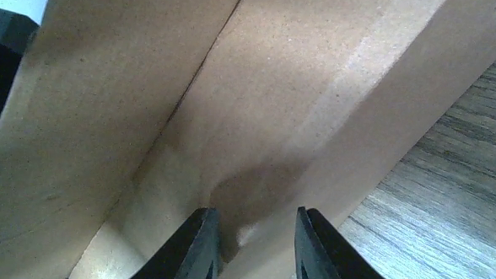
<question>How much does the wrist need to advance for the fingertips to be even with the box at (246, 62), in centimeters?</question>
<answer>2</answer>
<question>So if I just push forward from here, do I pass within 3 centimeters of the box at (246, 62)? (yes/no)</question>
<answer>No</answer>
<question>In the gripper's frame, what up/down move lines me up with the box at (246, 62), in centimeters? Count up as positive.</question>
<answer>4</answer>
